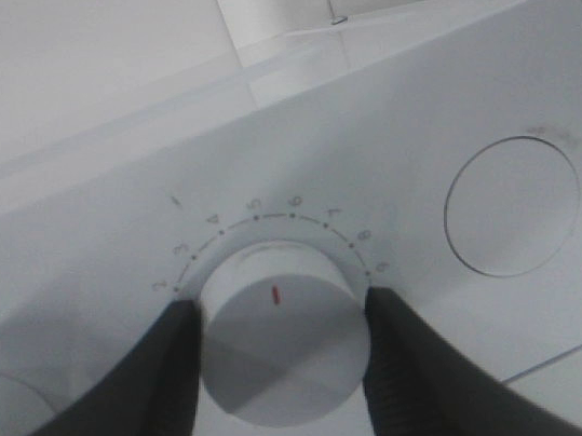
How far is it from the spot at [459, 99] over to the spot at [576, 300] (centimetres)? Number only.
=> 6.3
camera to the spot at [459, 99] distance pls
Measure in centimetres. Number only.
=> 12.2
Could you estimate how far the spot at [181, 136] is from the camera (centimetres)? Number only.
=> 11.6
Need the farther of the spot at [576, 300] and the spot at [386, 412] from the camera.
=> spot at [576, 300]
